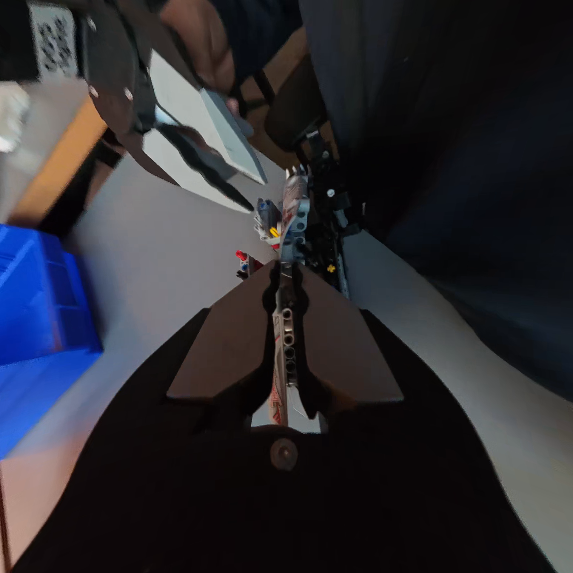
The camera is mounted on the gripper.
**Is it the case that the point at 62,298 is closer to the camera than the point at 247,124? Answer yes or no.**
no

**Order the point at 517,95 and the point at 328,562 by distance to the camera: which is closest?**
the point at 328,562

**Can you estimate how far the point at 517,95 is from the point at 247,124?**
about 17 cm

